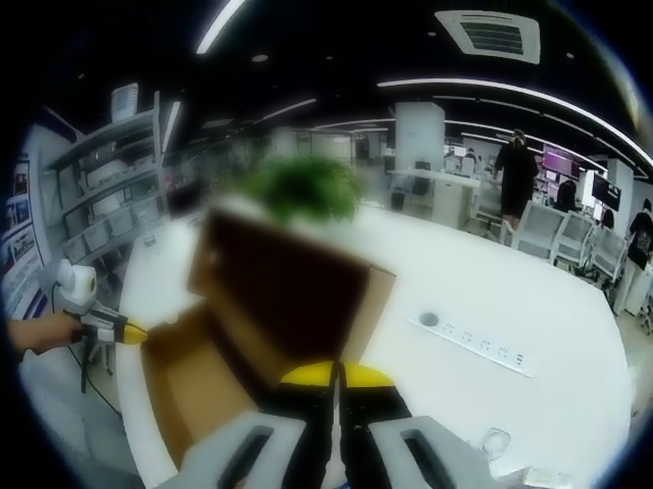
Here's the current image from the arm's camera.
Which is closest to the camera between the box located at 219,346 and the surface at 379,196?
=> The box located at 219,346.
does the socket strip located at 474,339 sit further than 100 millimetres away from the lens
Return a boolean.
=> True
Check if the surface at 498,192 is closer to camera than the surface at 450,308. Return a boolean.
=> False
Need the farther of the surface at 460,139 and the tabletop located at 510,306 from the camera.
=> The surface at 460,139.
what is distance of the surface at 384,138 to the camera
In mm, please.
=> About 5150 millimetres.
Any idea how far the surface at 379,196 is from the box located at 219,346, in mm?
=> About 4685 millimetres.
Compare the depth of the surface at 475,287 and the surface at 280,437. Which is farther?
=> The surface at 475,287.
